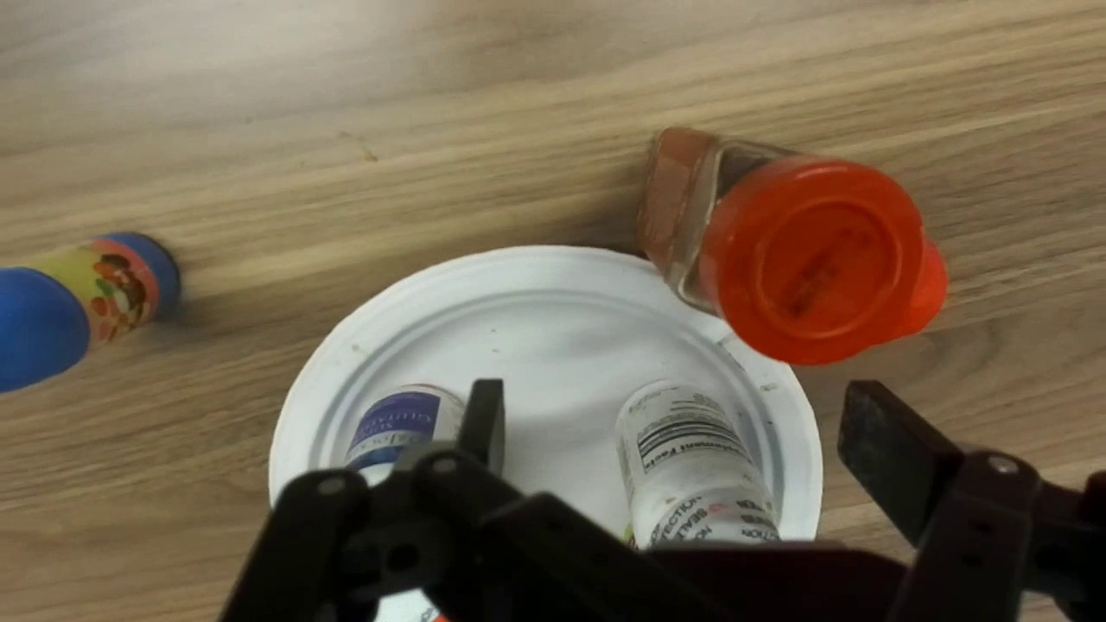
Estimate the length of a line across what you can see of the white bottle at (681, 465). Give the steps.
Actual size ≈ 4.5 cm
Endpoints: (622, 473), (751, 456)
Size in the image = √((751 - 622)² + (473 - 456)²) = 130 px
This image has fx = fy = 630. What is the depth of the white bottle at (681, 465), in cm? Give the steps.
Depth = focal length · actual size / size in the image = 630 · 4.5 / 130 = 21.8 cm
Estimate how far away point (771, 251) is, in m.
0.129
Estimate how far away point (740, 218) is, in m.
0.128
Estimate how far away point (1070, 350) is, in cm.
25.8
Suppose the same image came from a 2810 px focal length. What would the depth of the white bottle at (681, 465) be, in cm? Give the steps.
Depth = focal length · actual size / size in the image = 2810 · 4.5 / 130 = 97.3 cm
